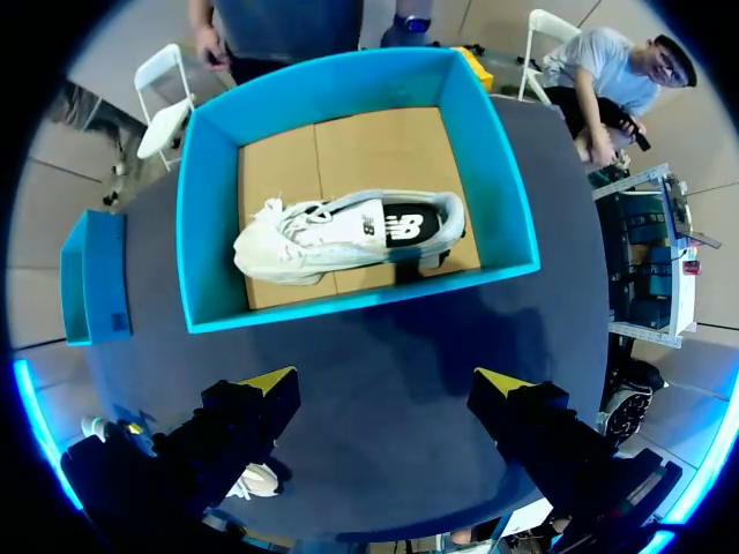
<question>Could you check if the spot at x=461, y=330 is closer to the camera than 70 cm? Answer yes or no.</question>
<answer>yes</answer>
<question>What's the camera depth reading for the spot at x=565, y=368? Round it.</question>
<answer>~35 cm</answer>
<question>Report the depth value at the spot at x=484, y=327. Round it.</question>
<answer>~34 cm</answer>
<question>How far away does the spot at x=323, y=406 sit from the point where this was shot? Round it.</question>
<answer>~34 cm</answer>
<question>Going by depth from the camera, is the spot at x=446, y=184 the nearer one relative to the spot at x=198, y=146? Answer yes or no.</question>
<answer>no</answer>
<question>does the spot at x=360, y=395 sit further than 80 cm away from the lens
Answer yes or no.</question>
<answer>no</answer>
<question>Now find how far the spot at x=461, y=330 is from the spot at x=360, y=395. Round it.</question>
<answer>~18 cm</answer>
